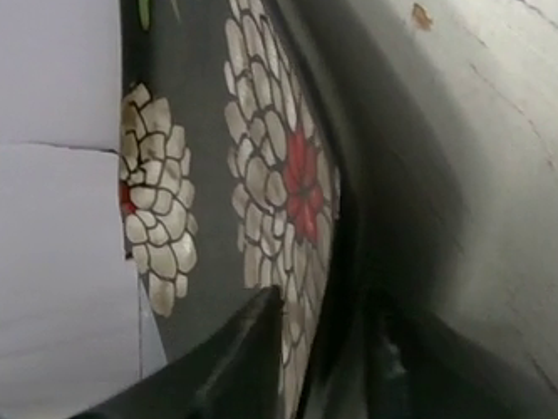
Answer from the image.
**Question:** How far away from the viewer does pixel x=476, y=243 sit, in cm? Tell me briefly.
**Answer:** Around 11.0 centimetres.

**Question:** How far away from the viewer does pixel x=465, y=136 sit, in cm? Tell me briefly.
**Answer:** Around 10.9 centimetres.

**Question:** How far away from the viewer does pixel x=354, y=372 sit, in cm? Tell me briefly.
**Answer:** Around 16.5 centimetres.

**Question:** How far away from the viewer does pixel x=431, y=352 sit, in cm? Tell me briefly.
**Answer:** Around 10.2 centimetres.

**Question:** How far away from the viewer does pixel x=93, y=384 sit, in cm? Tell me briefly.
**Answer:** Around 61.6 centimetres.

